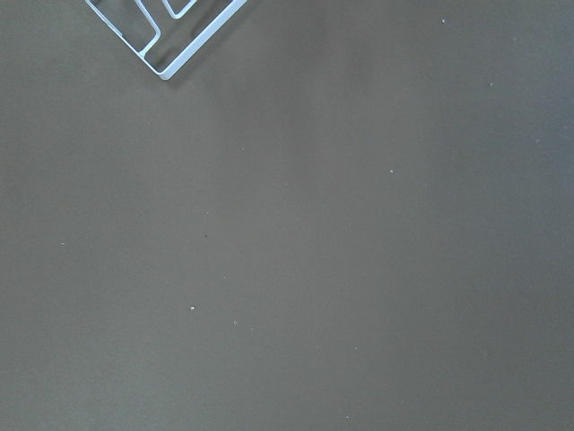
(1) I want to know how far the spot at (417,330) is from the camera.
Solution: 34.4 cm from the camera.
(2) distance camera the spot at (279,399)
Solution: Maybe 34.8 cm.
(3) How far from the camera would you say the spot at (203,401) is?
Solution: 35.1 cm or so.
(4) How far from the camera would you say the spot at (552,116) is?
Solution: The camera is 34.3 cm from the spot at (552,116).
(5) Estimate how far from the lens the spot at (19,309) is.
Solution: The spot at (19,309) sits about 35.9 cm away.
